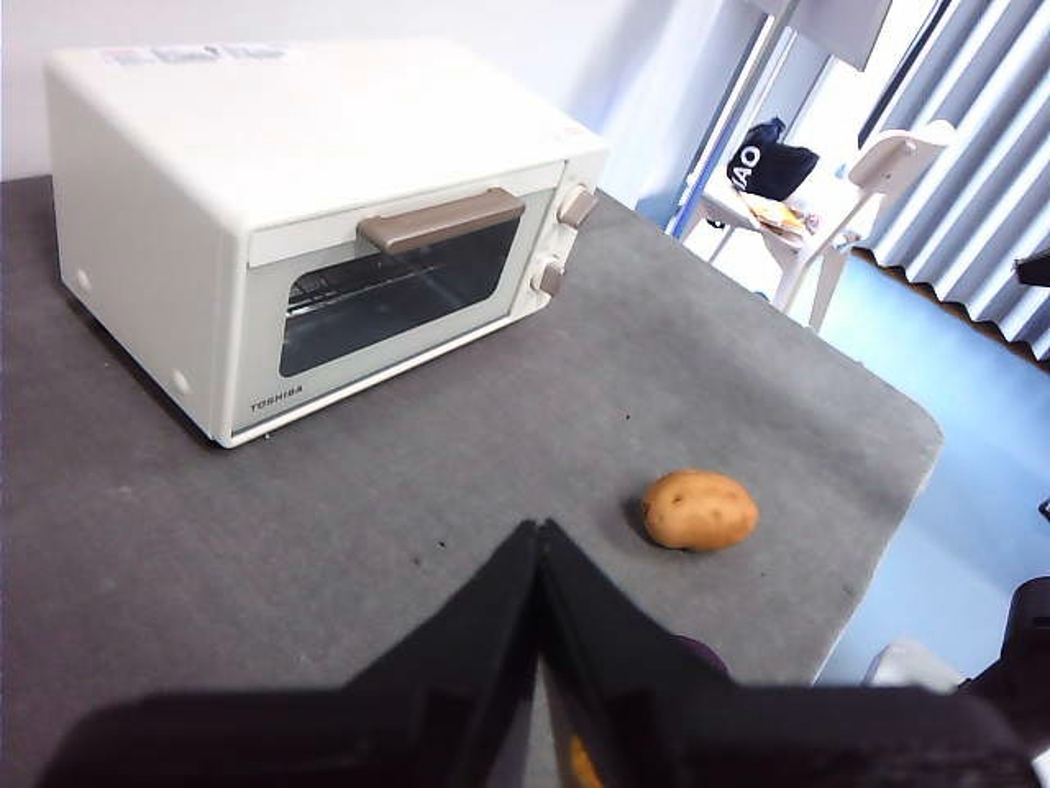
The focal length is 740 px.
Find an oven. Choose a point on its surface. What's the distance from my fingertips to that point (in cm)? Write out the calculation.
Where the fingertips would meet: at (543, 574), depth ≈ 12.3 cm
Oven: at (330, 212), depth ≈ 43.0 cm
Ahead = object depth − fingertip depth = 43.0 − 12.3 = 30.7 cm
Right of the fingertips ≈ -12.0 cm
Down from the fingertips ≈ -13.5 cm
Total distance = √(ahead² + right² + down²) = √(30.7² + (-12.0)² + (-13.5)²) = 35.6 cm
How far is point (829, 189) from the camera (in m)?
1.978
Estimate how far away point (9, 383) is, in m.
0.518
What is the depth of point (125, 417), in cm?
52.7
